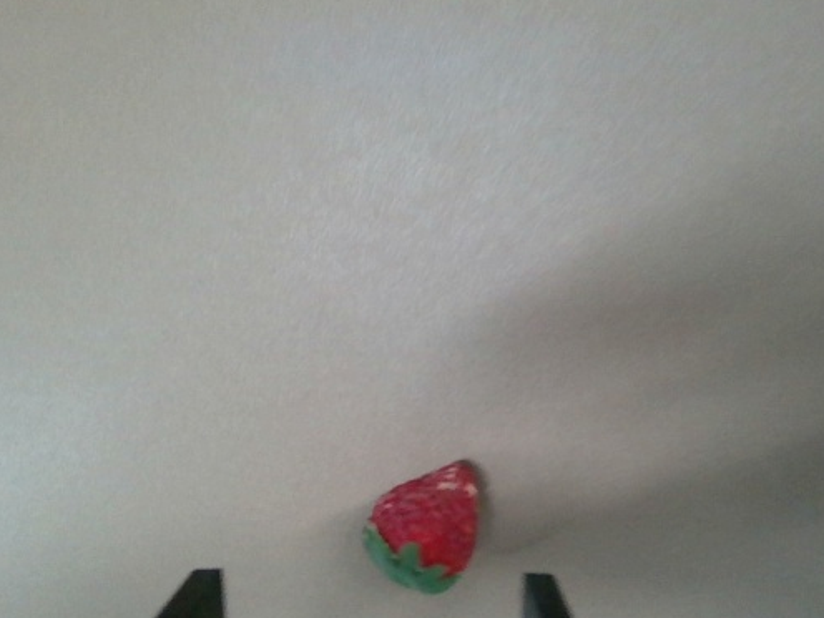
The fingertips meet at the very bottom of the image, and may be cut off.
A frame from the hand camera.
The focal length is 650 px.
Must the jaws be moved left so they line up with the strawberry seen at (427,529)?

no

